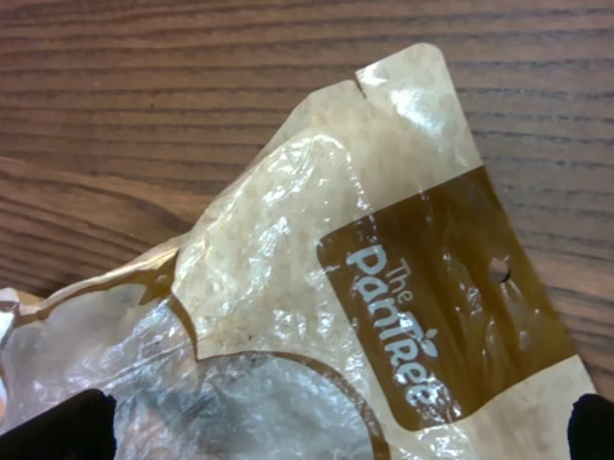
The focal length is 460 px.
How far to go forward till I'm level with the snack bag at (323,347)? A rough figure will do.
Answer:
4 centimeters
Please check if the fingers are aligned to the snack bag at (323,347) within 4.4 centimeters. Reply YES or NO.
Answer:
YES
